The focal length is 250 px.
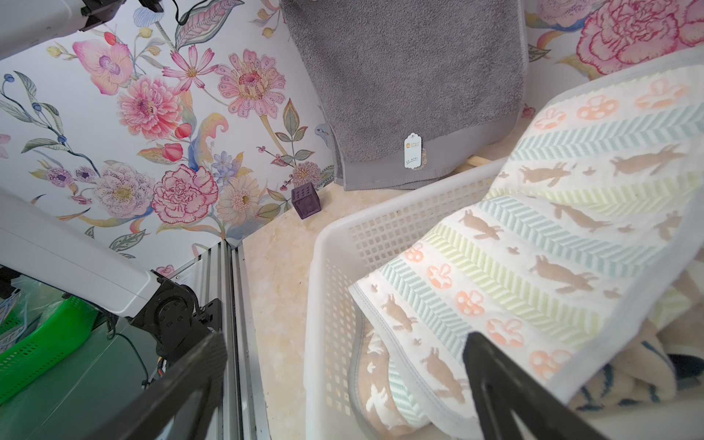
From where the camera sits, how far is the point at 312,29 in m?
0.481

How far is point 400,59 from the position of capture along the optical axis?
465mm

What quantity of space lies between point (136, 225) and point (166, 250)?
0.293 ft

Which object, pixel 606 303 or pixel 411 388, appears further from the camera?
pixel 411 388

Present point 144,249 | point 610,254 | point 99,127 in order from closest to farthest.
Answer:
1. point 610,254
2. point 99,127
3. point 144,249

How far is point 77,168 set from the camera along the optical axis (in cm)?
51.1

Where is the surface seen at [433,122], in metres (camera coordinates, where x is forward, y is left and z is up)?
(0.485, -0.176, 0.163)

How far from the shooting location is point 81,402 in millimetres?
450

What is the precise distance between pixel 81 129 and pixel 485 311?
744mm

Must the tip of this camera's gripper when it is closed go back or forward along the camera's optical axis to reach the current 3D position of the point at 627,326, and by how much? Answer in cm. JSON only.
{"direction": "forward", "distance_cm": 5.7}

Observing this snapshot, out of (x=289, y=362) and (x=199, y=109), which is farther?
(x=199, y=109)

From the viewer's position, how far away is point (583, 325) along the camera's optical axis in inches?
6.73

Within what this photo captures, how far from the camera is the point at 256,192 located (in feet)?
2.264

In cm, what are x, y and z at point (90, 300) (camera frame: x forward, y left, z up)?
(28.9, 29.9, -9.9)

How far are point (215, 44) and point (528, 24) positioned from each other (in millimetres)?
627

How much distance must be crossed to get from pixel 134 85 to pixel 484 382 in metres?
0.693

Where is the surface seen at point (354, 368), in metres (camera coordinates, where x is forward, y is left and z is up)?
(0.256, -0.011, -0.153)

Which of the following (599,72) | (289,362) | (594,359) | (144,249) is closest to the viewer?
(594,359)

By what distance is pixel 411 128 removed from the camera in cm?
51.4

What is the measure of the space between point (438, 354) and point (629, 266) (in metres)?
0.152

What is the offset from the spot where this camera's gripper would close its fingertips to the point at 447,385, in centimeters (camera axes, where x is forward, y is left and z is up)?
(10.0, -8.1, -7.8)

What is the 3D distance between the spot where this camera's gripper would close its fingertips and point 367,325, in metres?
0.229

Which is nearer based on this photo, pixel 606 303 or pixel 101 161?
pixel 606 303

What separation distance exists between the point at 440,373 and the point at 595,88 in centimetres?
31.2

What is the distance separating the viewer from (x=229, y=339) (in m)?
0.432

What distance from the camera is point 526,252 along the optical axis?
0.231 meters

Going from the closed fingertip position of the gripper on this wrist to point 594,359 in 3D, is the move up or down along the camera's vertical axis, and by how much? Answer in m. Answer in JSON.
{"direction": "down", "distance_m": 0.035}
